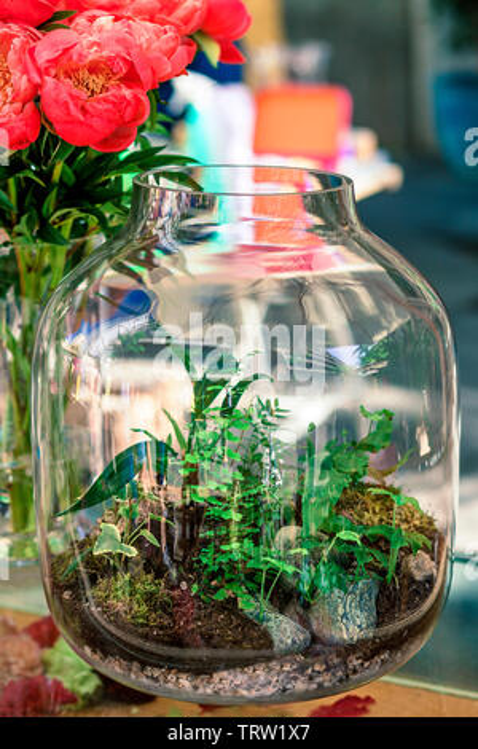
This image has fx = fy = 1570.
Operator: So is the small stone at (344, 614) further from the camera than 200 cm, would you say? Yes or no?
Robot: No.
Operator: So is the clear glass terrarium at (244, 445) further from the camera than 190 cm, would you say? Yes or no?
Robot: No.
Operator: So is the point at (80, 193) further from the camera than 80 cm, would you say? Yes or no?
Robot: Yes.
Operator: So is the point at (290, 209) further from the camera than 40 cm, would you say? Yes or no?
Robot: Yes.
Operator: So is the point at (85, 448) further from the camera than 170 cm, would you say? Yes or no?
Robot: No.
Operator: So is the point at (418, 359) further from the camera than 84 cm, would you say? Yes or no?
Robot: Yes.
